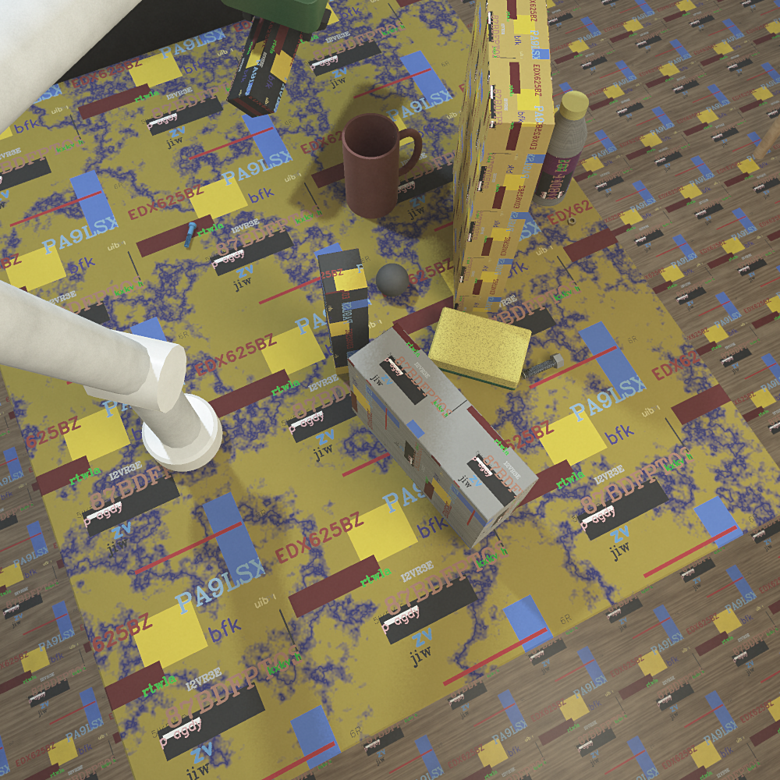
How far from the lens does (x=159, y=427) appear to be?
737mm

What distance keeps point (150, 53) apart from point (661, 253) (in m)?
1.216

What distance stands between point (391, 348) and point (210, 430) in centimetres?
22.7

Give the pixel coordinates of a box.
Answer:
(345, 304)

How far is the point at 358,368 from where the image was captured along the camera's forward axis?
0.720m

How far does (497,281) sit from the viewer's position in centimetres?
83.7

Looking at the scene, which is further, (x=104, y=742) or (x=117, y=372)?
(x=104, y=742)

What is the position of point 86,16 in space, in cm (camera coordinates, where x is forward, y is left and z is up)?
(40.8, 16.5, 20.4)

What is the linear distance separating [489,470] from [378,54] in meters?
0.673

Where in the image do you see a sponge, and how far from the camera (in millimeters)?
(480, 348), 858 millimeters

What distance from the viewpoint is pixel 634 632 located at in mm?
1438

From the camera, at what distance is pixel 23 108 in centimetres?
38.2

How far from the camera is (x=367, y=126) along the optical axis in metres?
0.890

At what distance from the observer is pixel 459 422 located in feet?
2.298

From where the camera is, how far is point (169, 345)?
655 millimetres

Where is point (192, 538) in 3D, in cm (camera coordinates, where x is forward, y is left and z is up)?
(79.9, 21.1, -15.9)

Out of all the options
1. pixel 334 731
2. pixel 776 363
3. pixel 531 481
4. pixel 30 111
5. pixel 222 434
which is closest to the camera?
pixel 531 481

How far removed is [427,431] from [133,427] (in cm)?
35.7

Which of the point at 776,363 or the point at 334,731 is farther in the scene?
the point at 776,363
